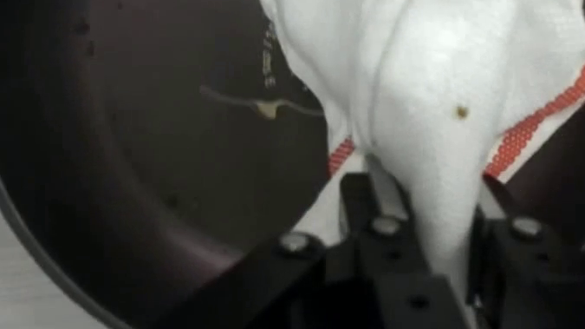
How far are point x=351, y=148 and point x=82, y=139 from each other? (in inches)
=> It's about 8.0 inches.
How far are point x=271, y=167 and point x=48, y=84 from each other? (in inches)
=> It's about 4.8 inches.
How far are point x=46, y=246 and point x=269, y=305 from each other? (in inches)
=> It's about 8.6 inches.
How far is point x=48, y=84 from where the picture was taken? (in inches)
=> Point x=48, y=84 sits about 12.3 inches away.
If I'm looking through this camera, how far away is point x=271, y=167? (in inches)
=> It's about 13.6 inches away.
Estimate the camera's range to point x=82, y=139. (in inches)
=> I'd estimate 13.0 inches.
